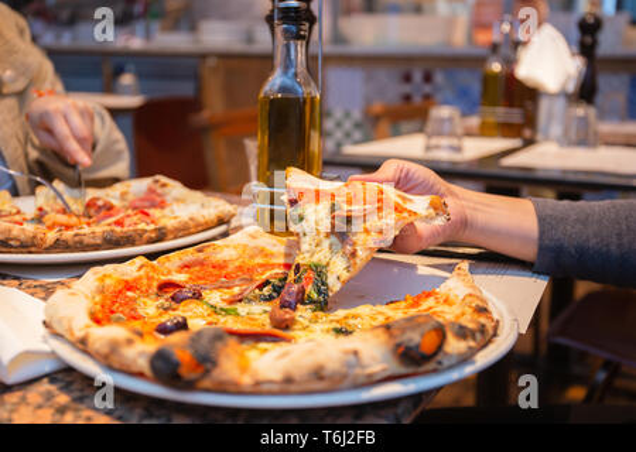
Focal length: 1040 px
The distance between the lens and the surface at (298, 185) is 31.8 in.
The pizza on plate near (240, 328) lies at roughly 26.4 in from the camera.
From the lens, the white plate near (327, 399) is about 23.8 in away.
